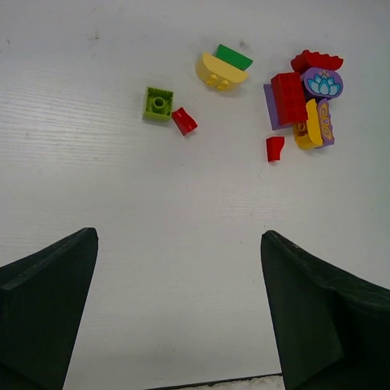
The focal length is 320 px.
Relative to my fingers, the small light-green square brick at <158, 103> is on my left.
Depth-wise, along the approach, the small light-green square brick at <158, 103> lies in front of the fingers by 0.247 metres.
